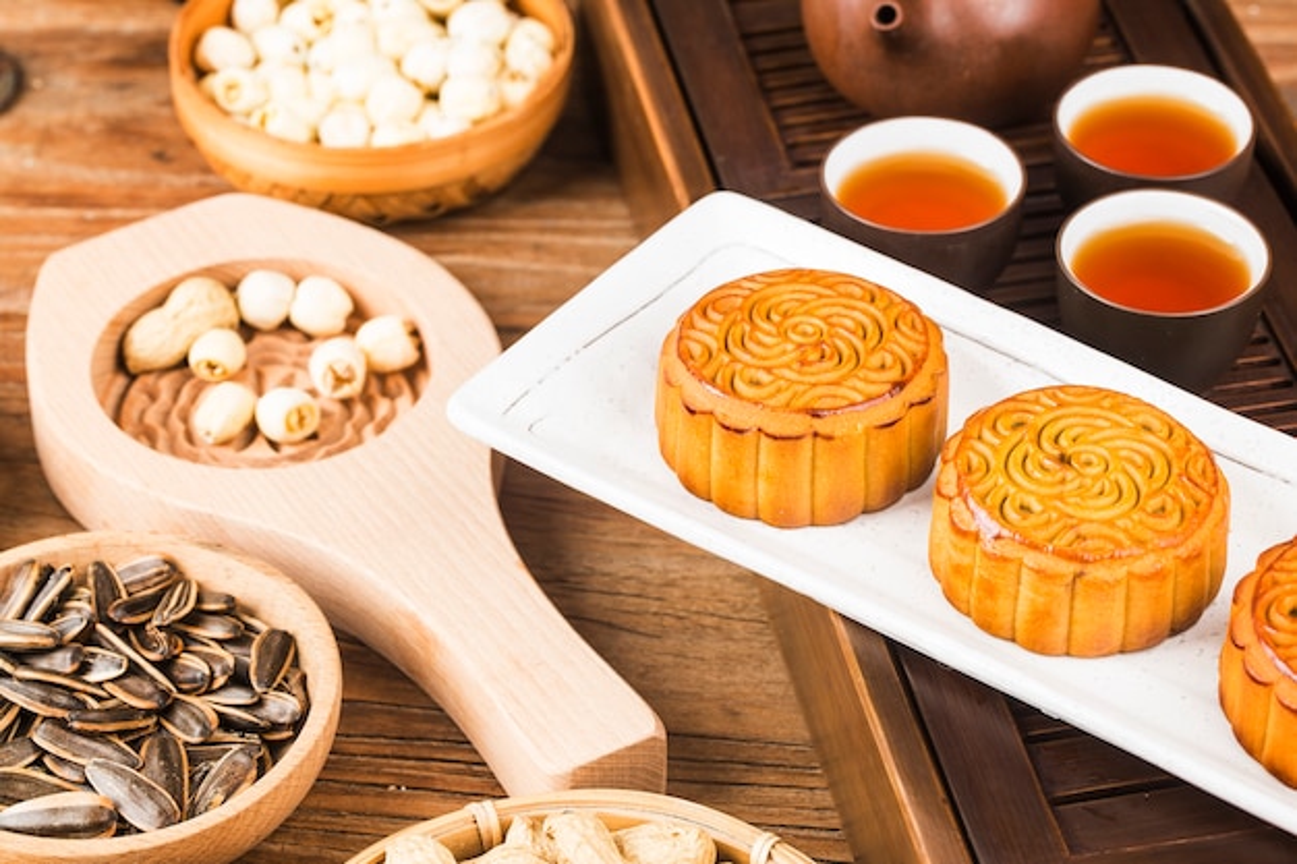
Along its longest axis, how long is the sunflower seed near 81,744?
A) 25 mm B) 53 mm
A
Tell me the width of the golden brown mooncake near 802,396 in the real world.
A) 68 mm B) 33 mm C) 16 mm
A
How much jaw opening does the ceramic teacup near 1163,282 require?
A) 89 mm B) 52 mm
B
